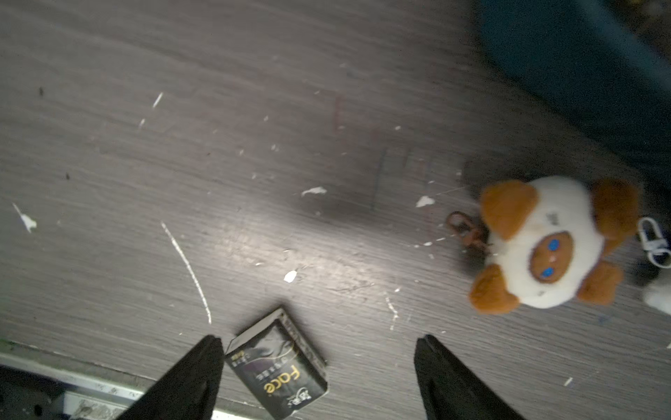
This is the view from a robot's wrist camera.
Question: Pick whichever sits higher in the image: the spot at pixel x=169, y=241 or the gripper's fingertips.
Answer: the spot at pixel x=169, y=241

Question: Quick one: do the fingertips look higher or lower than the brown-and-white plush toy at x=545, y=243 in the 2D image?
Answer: lower

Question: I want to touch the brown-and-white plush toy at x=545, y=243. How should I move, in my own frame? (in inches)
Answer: right: 4.5 inches / up: 0.7 inches / forward: 1.6 inches

